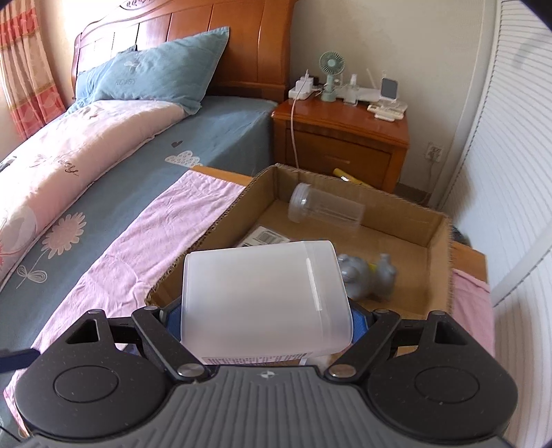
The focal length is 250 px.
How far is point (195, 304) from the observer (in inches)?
3.98

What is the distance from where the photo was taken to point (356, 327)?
0.103 m

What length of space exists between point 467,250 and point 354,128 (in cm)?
55.8

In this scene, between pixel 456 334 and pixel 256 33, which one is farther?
pixel 256 33

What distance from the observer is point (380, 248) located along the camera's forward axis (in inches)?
12.40

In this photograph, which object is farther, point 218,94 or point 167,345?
point 218,94

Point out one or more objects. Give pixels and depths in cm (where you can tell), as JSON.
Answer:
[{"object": "clear jar", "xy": [324, 207]}, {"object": "white plastic container", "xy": [262, 293], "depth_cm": 10.5}]

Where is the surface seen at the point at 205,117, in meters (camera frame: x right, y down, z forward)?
(-0.224, -0.431, 0.837)

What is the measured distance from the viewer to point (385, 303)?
25.5 centimetres

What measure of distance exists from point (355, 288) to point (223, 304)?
16.5 cm

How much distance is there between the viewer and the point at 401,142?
69.3cm

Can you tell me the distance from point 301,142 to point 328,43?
1.723 feet

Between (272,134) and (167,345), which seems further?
(272,134)

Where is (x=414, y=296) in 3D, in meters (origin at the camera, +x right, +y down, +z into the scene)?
(0.170, 0.069, 0.258)

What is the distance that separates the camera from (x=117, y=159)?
2.153 feet

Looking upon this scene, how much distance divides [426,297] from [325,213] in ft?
0.540

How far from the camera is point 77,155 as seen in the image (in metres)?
0.530

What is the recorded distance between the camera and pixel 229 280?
108 millimetres
